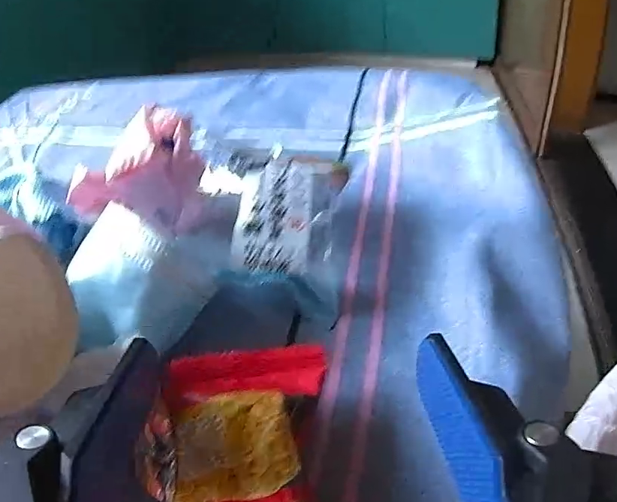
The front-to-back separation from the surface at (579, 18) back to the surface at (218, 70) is 75 cm.
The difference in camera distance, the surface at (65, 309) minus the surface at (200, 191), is -9 cm.
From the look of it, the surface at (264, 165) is 21 cm from the camera.
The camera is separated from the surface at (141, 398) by 10 cm.
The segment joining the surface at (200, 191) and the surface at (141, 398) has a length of 13 cm.
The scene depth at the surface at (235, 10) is 160 cm.
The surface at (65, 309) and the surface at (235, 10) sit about 177 cm from each other.
